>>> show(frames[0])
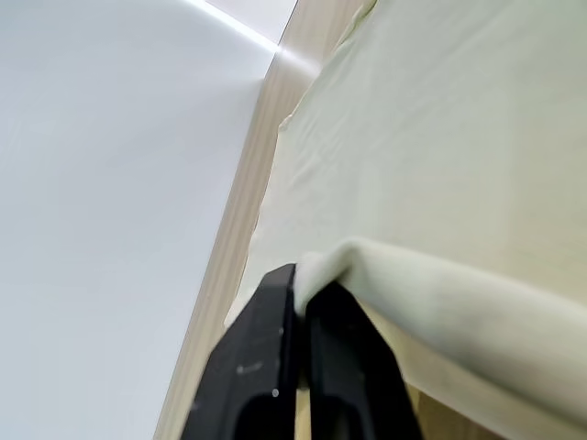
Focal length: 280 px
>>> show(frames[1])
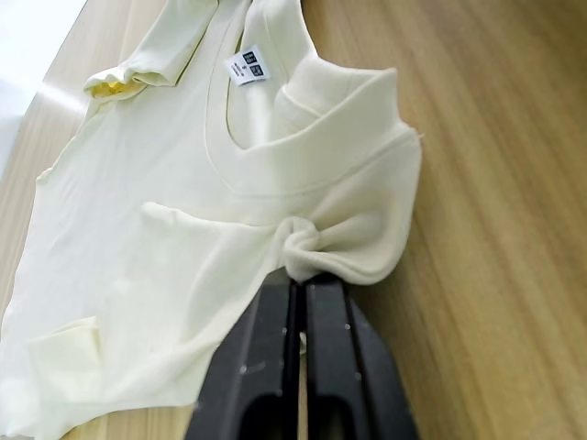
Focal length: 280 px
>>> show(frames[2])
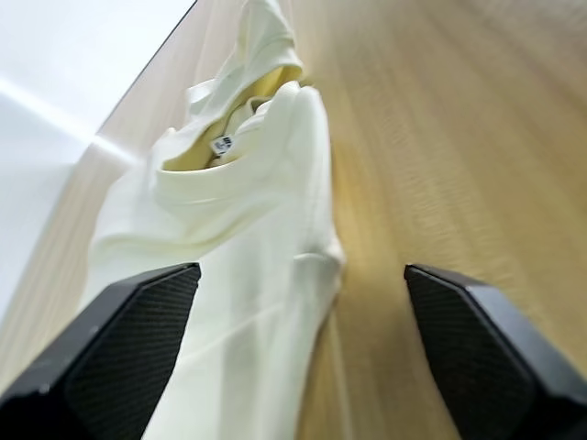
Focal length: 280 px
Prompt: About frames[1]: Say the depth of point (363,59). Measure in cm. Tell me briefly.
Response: Around 13.7 cm.

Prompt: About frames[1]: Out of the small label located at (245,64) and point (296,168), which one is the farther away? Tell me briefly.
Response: Looks like the small label located at (245,64).

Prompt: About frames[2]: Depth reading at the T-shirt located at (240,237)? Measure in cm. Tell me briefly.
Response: I'd estimate 17.3 cm.

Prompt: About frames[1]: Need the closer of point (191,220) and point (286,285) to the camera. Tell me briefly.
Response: Going with point (286,285).

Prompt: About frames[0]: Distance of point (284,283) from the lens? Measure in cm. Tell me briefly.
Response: Point (284,283) sits about 7.2 cm away.

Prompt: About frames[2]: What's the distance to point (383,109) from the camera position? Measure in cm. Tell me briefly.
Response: I'd estimate 15.0 cm.

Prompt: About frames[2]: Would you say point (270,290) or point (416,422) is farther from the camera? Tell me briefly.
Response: Farther: point (270,290)

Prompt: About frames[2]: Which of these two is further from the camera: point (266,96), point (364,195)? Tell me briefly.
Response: Point (266,96).

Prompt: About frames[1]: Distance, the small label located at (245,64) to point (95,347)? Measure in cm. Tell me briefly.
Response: They're about 19.7 cm apart.

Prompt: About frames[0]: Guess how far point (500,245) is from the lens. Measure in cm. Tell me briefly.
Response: About 10.2 cm.

